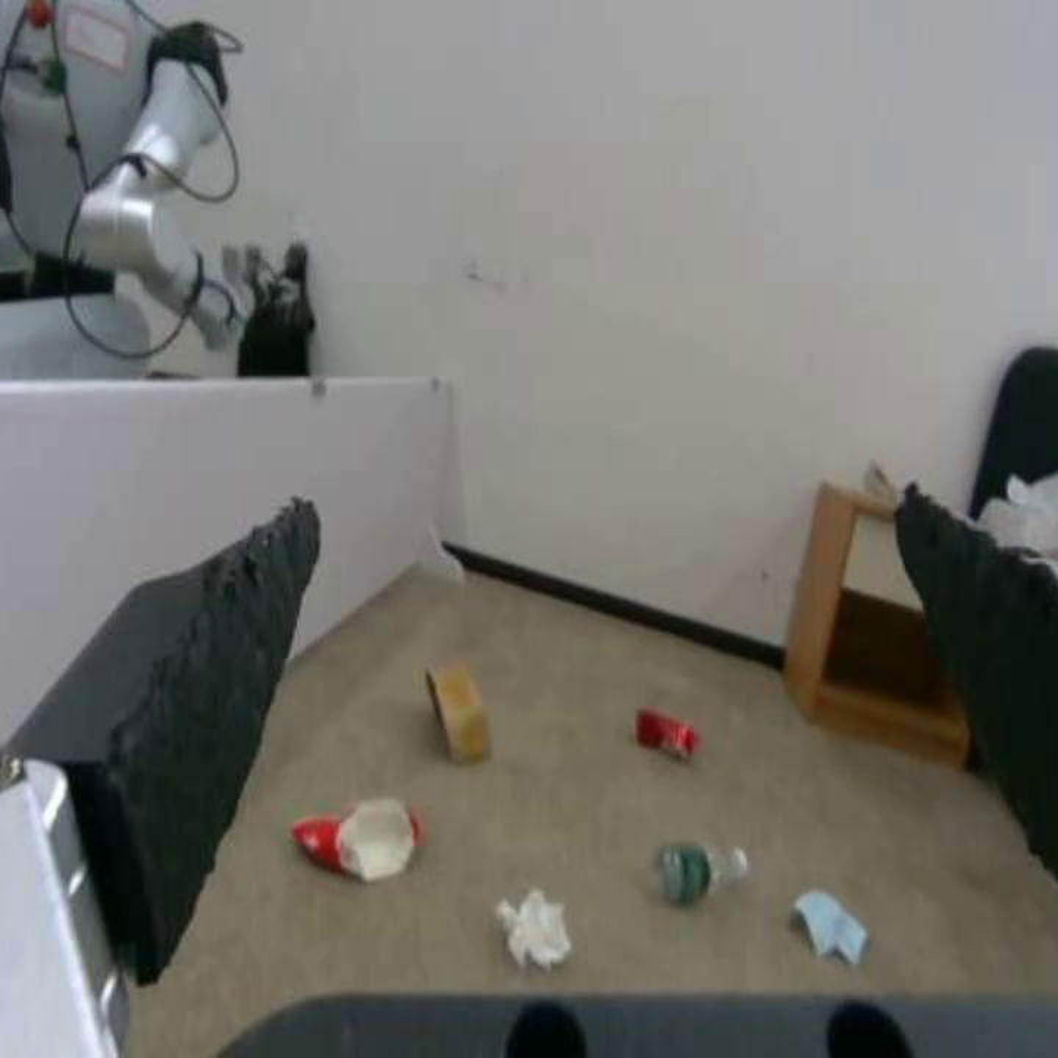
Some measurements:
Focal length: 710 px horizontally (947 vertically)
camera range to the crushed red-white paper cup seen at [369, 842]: 932 mm.
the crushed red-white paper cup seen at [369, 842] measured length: 142 mm.
